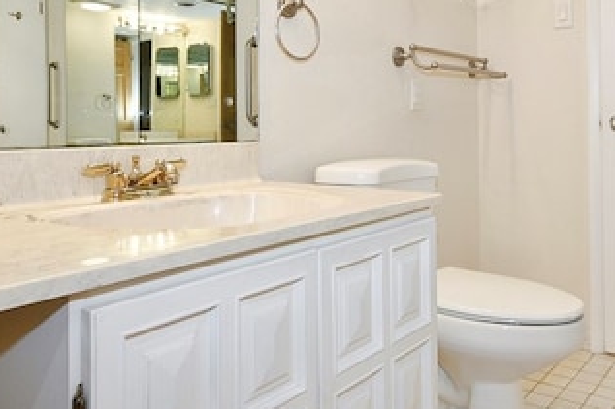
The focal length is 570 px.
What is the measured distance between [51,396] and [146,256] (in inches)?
6.8

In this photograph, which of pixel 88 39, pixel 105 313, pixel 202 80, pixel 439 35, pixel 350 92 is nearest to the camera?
pixel 105 313

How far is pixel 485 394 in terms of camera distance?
153 cm

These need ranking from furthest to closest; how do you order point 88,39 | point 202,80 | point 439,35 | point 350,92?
1. point 439,35
2. point 350,92
3. point 202,80
4. point 88,39

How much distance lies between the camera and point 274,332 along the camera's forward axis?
2.94ft

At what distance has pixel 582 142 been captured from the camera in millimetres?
2142

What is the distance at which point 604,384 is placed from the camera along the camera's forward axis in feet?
6.44

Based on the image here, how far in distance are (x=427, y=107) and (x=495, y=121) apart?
445 mm

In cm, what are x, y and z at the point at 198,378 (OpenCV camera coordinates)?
(-13, 22, 81)

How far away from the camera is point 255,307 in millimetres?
865

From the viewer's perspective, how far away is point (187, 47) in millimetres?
1441

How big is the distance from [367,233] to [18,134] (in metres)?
0.66

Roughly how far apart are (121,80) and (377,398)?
846 mm

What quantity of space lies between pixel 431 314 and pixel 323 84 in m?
0.80

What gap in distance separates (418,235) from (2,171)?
0.76m

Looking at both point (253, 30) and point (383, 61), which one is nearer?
point (253, 30)

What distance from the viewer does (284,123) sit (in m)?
1.61

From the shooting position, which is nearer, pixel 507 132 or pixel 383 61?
pixel 383 61

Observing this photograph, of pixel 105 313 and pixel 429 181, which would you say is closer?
pixel 105 313

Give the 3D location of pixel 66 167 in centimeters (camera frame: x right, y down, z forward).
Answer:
(-45, -8, 122)

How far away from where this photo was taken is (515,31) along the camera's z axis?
7.47ft

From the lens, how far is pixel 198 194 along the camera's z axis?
134cm

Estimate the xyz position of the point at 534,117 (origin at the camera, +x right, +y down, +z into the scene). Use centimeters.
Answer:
(96, -37, 227)
